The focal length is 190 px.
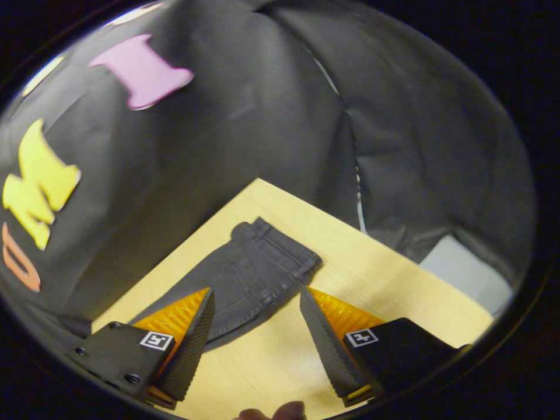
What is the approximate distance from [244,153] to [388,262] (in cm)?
41.1

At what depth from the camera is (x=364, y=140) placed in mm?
603

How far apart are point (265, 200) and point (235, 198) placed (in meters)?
0.104

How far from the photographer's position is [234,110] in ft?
1.278

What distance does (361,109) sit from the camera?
0.508m

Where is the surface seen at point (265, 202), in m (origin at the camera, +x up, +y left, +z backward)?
(0.017, 0.029, -0.385)

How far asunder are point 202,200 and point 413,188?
803 millimetres

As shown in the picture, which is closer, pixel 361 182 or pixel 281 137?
pixel 281 137

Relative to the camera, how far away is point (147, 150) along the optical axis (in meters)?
0.293

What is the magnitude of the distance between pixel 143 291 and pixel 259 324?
1.239 feet

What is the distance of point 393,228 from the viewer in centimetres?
83.6

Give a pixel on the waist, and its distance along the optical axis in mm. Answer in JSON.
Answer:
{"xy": [277, 248], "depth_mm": 274}

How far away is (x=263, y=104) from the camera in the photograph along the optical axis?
0.416 m

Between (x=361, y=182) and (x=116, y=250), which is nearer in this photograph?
(x=116, y=250)

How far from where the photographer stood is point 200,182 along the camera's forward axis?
1.324 feet

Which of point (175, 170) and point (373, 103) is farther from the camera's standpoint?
point (373, 103)

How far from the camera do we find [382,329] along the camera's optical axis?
2.61 inches

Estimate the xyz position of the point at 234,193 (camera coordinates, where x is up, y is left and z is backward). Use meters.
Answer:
(0.048, 0.116, -0.473)
